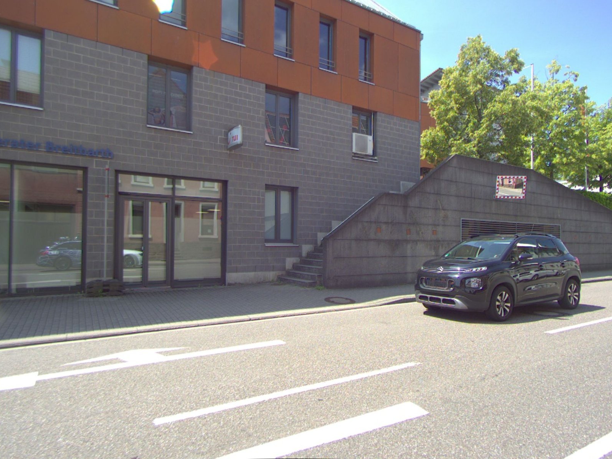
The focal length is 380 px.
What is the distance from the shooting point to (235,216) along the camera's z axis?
11.1m

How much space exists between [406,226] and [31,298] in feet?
33.1

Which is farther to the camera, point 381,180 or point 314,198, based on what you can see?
point 381,180

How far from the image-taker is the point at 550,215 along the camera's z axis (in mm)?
16965

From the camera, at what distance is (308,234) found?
491 inches

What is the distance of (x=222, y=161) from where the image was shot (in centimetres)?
1091

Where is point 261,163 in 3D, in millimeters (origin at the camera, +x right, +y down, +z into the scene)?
(-1376, -1936, 11583)

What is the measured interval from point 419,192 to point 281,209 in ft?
14.9

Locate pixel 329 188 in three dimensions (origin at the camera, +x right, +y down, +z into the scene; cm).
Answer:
(79, -135, 1293)

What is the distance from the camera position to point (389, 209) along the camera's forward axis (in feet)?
38.3

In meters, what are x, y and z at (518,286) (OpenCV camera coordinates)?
(4.14, 1.07, 7.42)

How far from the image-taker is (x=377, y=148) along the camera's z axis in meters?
14.2

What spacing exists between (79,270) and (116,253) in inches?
35.6

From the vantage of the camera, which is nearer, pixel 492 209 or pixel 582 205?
pixel 492 209

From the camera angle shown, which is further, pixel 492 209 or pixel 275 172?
pixel 492 209

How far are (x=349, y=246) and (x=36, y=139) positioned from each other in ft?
26.6

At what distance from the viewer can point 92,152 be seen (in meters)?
9.10

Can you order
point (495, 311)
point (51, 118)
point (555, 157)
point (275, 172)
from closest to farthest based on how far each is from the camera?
point (495, 311)
point (51, 118)
point (275, 172)
point (555, 157)

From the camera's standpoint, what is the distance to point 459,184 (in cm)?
1356

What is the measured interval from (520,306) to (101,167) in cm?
975

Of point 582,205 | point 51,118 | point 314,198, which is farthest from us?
point 582,205

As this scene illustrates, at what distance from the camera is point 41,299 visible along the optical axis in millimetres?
7723

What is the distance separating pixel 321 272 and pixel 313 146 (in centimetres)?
441
